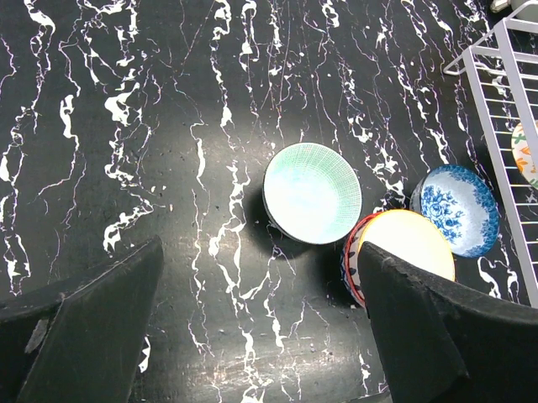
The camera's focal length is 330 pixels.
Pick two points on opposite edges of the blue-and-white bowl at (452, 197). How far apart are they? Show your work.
True size ≈ 11.3 cm
Edge pixels: (428, 175), (493, 244)
Size in pixels = √((493 − 428)² + (244 − 175)²) = 95 px
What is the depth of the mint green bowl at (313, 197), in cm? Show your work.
True size ≈ 10.9 cm
Edge pixels: (312, 143), (312, 243)
Size in pixels = 243 − 143 = 100 px
Distance from the camera = focal length × true size ÷ size in pixels = 330 × 10.9 ÷ 100 = 36.0 cm
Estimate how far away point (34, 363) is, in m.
0.055
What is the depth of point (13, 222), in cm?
31.9
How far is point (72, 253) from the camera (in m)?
0.325
